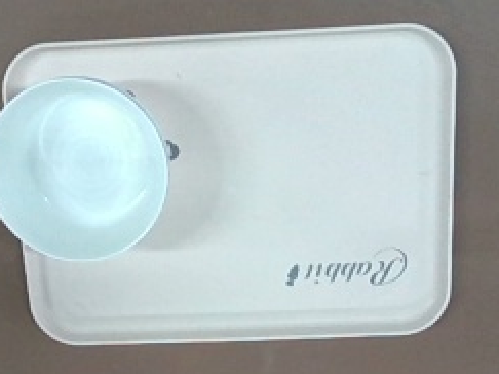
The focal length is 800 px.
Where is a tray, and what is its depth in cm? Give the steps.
Location: (325, 167)
Edge pixels: (226, 33), (244, 339)
Size in the image = √((244 - 226)² + (339 - 33)²) = 307 px
Physical size ≈ 22.1 cm
Distance from the camera = focal length × physical size / size in the image = 800 × 22.1 / 307 = 57.6 cm
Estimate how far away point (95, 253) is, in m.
0.536
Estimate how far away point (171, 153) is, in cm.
55.7
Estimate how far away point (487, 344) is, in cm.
58.9
